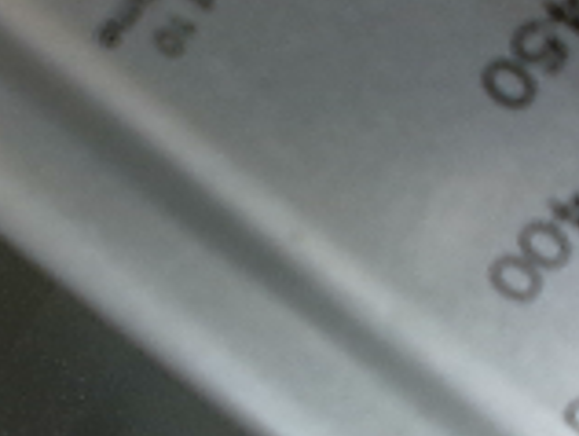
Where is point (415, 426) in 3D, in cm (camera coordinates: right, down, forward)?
(0.7, 1.1, 5.9)

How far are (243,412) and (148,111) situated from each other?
1.7cm

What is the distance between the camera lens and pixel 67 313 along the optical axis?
1.390 feet

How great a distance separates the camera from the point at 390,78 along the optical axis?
5.6cm

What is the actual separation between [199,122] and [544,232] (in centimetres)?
1.8

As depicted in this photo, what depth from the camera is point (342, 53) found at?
0.056 meters

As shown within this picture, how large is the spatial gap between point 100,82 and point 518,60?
2.1 cm

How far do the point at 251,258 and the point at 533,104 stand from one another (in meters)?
0.016

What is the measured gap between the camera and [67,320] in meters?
0.424

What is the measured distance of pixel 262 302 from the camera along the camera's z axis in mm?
58

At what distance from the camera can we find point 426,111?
0.185 feet

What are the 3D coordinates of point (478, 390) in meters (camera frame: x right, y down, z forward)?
(0.010, 0.009, 0.058)

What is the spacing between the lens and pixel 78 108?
0.188ft

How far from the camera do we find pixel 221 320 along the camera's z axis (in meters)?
0.058

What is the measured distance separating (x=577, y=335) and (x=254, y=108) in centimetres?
2.0

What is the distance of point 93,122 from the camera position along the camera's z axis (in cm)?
5.7

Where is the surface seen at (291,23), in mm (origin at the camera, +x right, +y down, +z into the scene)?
(0, -10, 56)

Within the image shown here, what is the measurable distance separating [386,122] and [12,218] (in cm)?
2.0
